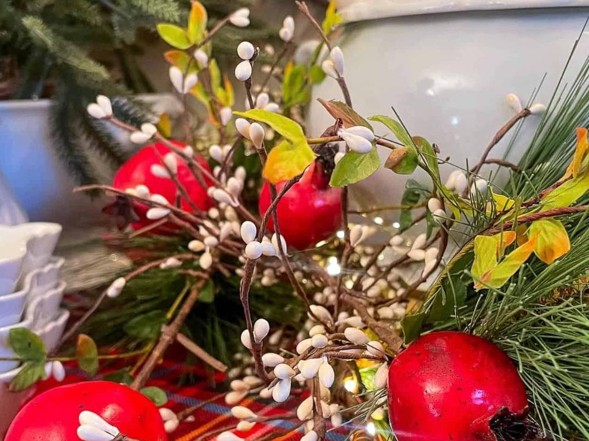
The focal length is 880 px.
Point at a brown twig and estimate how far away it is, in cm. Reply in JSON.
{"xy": [168, 334], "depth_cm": 47.7}
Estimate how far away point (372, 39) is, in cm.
48.4
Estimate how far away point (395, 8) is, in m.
0.47
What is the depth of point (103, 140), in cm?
66.8
